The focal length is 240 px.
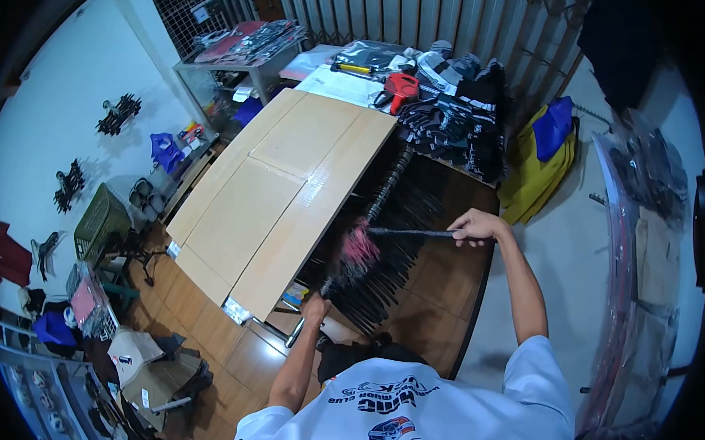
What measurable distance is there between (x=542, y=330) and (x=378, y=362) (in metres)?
0.39

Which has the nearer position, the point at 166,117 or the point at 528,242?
the point at 528,242

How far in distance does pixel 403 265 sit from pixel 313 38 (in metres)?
2.38

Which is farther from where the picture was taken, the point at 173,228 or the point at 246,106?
the point at 246,106

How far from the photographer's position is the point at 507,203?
3.900 ft

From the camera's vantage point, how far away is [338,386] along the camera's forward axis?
0.39 m

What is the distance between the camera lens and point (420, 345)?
1.37 metres

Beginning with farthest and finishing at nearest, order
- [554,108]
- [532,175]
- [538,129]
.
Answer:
[532,175] > [538,129] > [554,108]

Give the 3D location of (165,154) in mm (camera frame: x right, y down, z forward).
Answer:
(-1461, -540, 1435)

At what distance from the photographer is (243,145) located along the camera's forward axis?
0.77 m

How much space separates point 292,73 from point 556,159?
1.39m

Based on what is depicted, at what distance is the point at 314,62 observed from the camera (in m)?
1.14

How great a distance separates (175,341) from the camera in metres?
1.35

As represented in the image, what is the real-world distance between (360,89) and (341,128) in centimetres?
23.7

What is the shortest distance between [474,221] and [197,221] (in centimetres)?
79.4

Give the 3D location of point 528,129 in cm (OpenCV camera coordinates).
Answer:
(102.1, -53.2, 104.8)

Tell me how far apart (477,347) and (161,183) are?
271.6 cm

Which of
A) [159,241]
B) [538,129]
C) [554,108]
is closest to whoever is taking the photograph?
[554,108]

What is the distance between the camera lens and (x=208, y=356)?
1.33 meters

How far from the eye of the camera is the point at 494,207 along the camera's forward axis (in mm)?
2311

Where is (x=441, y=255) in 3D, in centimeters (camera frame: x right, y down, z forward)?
(61.9, 24.3, 158.8)

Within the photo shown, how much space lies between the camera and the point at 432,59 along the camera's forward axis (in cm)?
75.0
